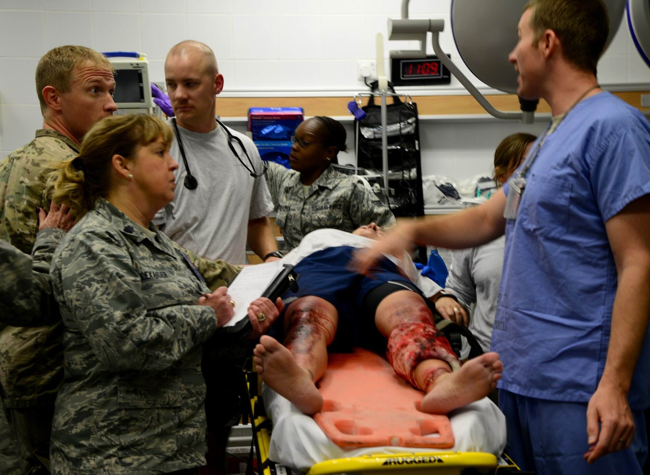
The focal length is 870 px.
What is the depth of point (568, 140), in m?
2.110
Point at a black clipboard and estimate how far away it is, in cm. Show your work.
Pixel: (270, 294)
Opposite edges: (219, 338), (295, 271)
Span in pixels = √((295 - 219)² + (338 - 271)²) = 101 px
Actual span ≈ 26.9 cm
Depth = focal length · actual span / span in pixels = 870 · 26.9 / 101 = 231.7 cm
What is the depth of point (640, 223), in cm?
199.2
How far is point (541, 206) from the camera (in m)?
2.116
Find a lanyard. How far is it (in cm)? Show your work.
Pixel: (546, 133)
Opposite edges: (517, 176), (596, 84)
Span in pixels = √((596 - 517)² + (176 - 84)²) = 121 px
Actual span ≈ 31.1 cm
Depth = focal length · actual span / span in pixels = 870 · 31.1 / 121 = 223.6 cm
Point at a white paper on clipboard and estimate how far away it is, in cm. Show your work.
Pixel: (251, 287)
Opposite edges: (223, 326), (277, 260)
Span in pixels = √((277 - 223)² + (326 - 260)²) = 85 px
Actual span ≈ 23.8 cm
Depth = focal length · actual span / span in pixels = 870 · 23.8 / 85 = 243.6 cm
